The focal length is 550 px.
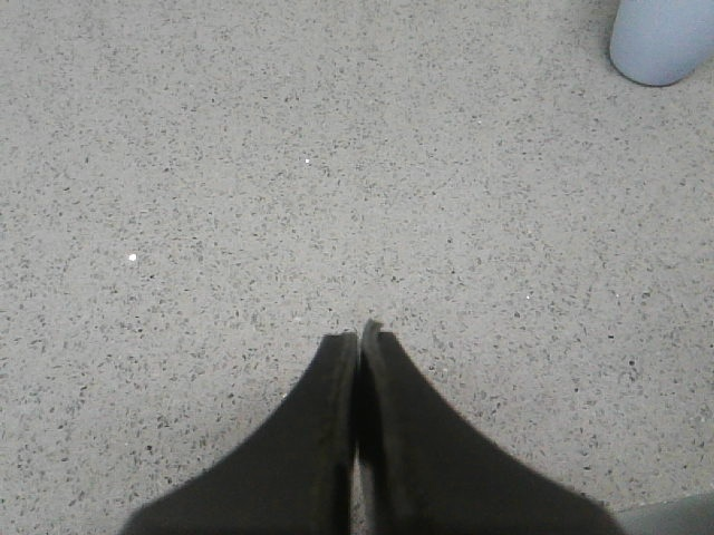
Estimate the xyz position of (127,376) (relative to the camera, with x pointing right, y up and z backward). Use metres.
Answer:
(-0.114, -0.066, -0.274)

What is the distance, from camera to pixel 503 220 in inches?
12.59

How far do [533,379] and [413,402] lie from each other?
0.690 feet

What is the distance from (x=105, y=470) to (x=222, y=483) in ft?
0.743

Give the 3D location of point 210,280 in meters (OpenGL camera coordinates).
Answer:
(-0.080, -0.020, -0.298)

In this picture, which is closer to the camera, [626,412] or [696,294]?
[626,412]

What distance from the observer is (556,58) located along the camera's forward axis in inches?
14.99

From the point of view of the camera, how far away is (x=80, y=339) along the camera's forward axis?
11.10 inches

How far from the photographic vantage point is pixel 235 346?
0.282m

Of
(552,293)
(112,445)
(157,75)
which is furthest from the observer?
(157,75)

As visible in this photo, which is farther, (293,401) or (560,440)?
(560,440)

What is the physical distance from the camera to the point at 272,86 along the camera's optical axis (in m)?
0.364

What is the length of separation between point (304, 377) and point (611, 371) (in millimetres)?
231

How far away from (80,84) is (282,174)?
0.152m

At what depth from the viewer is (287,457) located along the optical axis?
0.233ft

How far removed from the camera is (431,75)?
372mm

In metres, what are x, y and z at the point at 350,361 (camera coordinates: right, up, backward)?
(-0.001, -0.023, -0.108)

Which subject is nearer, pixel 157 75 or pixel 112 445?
pixel 112 445

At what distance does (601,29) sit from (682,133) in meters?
0.099

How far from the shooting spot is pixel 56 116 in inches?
13.71

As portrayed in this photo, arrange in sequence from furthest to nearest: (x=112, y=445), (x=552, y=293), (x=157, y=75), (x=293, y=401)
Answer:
1. (x=157, y=75)
2. (x=552, y=293)
3. (x=112, y=445)
4. (x=293, y=401)

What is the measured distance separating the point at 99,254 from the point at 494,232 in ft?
0.729

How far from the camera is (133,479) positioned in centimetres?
25.2
